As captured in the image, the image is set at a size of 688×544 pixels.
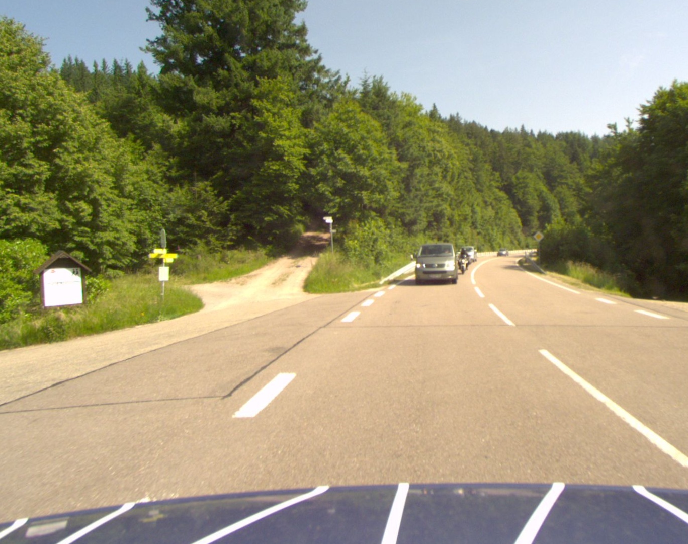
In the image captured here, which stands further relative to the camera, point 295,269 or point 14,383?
point 295,269

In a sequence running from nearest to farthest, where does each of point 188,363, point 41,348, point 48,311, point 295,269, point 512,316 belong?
point 188,363, point 512,316, point 41,348, point 48,311, point 295,269

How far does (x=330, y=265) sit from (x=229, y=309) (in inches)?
217

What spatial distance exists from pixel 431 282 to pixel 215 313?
1101 centimetres

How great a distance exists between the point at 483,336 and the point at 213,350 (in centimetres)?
509

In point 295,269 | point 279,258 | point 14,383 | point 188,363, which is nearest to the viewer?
point 188,363

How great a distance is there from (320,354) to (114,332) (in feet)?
31.8

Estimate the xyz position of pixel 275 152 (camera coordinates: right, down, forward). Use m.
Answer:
(-4.17, -7.84, 30.49)

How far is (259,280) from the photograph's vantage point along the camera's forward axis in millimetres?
24748

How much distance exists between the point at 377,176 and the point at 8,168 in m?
18.8

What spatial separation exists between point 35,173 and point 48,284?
16.1 feet

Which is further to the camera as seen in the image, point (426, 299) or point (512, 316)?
point (426, 299)

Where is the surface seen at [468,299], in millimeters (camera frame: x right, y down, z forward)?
(4346, 934, 15102)

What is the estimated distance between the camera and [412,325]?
33.5 ft

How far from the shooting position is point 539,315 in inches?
442

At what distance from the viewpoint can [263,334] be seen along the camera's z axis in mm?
10229

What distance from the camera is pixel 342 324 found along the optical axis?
10804 millimetres

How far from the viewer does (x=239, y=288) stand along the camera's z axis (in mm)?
22937

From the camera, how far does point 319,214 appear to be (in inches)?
2260

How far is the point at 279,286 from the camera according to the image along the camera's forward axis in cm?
2243

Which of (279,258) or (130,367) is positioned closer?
(130,367)

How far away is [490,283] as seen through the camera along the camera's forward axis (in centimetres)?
2183

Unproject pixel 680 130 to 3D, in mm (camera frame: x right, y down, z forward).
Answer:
(22547, -9400, 27323)
